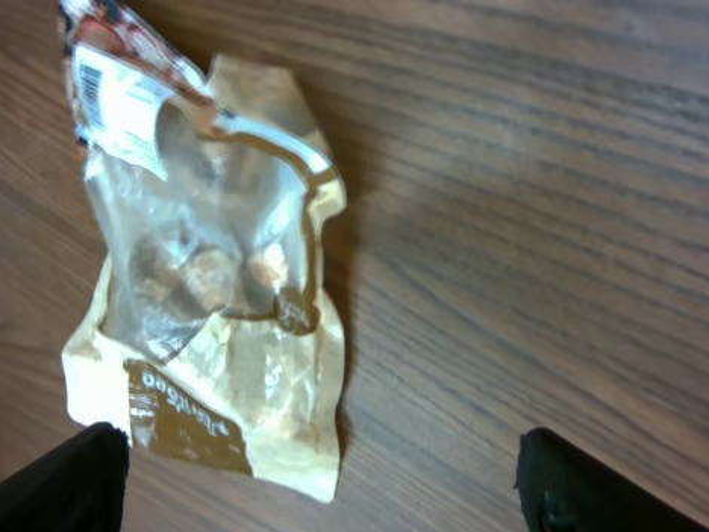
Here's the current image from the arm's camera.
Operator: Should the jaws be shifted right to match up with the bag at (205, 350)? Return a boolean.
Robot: False
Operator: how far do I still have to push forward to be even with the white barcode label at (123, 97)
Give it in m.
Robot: 0.111 m.
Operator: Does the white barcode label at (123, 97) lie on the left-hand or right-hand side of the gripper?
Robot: Left.
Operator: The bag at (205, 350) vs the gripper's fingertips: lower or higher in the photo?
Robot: Higher.
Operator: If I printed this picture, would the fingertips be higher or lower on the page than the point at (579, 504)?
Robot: Higher.
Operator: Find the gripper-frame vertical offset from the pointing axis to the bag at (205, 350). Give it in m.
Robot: Down by 0.047 m.
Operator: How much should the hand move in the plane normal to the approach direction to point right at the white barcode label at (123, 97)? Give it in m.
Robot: Left by 0.075 m and up by 0.055 m.
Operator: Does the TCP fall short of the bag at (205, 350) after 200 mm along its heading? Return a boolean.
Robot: False
